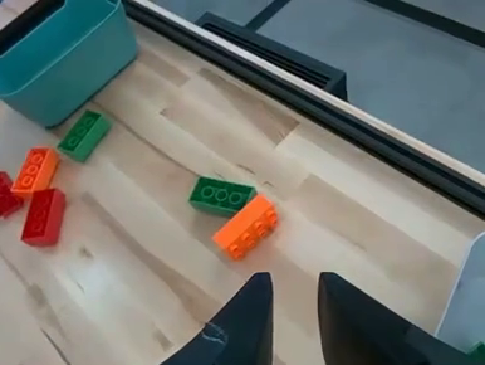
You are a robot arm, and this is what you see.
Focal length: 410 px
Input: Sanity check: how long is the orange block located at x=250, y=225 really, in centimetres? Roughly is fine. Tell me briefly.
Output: 6 cm or so.
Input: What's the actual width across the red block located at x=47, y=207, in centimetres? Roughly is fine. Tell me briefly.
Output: Somewhere near 4 cm.
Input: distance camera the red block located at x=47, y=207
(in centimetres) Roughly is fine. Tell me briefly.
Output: Maybe 46 cm.
